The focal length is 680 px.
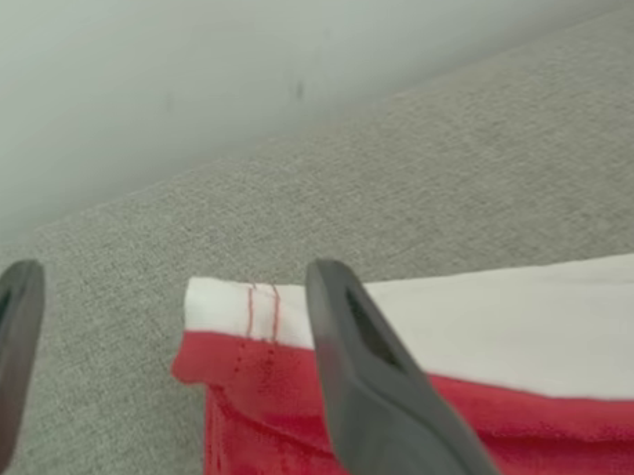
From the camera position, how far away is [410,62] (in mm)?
448

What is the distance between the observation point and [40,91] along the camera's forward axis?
0.299 metres

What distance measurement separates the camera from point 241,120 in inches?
15.33

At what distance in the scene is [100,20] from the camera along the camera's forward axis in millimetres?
298

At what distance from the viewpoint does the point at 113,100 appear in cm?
32.8

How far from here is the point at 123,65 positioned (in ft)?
1.049

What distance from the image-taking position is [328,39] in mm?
394

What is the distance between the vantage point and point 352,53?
16.26 inches
